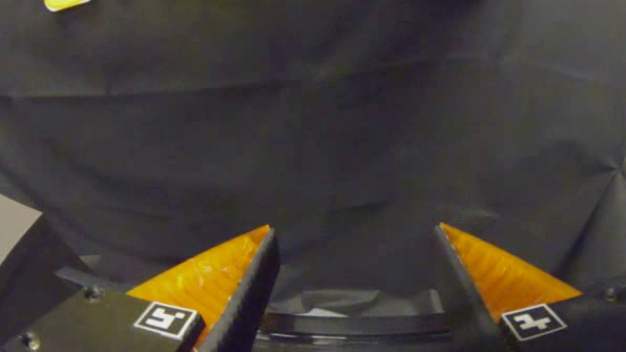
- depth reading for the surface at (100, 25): 0.384 meters
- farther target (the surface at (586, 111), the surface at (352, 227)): the surface at (352, 227)
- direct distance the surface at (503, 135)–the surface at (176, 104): 0.511 meters
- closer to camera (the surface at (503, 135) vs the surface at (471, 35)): the surface at (471, 35)
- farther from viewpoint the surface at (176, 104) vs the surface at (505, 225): the surface at (505, 225)
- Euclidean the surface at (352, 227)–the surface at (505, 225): 0.298 meters
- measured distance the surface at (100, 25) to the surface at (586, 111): 0.755 meters
